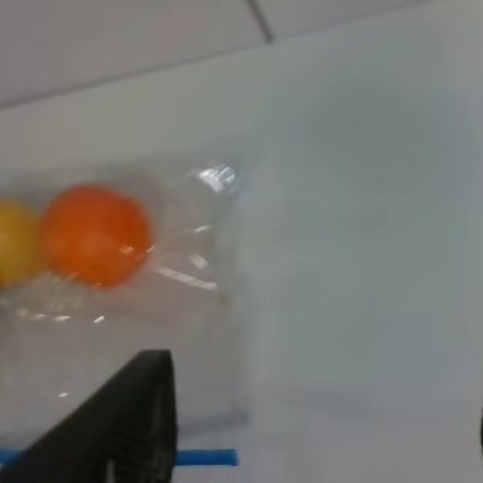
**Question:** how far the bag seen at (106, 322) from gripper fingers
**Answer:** Estimated at 37.8 centimetres.

